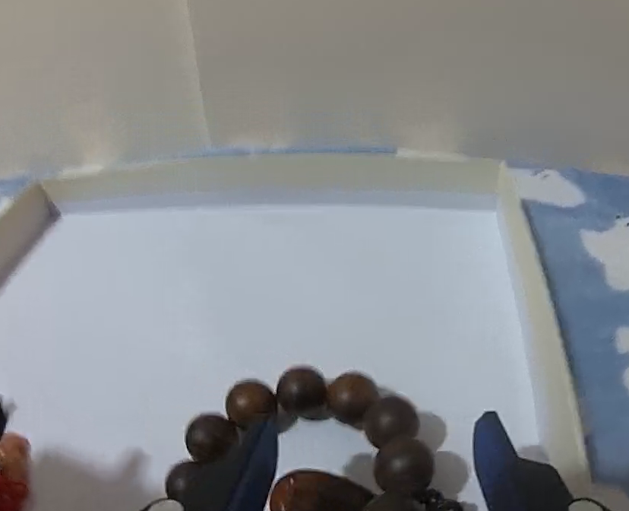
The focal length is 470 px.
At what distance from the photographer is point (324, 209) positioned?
0.281 meters

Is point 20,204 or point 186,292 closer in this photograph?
point 186,292

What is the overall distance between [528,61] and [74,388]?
1.144 ft

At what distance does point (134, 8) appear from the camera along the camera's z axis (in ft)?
1.043

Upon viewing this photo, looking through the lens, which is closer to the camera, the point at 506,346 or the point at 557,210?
the point at 506,346

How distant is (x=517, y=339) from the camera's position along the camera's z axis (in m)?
0.189

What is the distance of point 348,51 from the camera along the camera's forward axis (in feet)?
1.030

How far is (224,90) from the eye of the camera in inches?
13.69

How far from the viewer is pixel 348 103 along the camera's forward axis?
0.337 m

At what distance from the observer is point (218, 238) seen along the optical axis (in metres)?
0.272

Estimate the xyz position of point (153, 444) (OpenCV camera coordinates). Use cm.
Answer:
(-6.6, 7.3, 16.7)

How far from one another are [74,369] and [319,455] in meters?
0.130

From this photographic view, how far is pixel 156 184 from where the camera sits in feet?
0.976

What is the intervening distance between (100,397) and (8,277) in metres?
0.152

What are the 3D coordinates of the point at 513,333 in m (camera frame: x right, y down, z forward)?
(0.088, 0.034, 0.192)

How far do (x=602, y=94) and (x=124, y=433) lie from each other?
37.8 cm

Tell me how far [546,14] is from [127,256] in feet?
1.059

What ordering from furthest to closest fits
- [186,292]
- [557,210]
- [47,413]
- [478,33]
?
[478,33]
[557,210]
[186,292]
[47,413]

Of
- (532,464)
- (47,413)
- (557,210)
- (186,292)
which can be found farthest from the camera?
(557,210)

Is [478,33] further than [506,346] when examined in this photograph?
Yes

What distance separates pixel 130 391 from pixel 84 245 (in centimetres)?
13.9

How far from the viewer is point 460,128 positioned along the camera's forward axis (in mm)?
334

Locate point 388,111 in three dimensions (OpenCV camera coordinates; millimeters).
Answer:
(53, -109, 336)
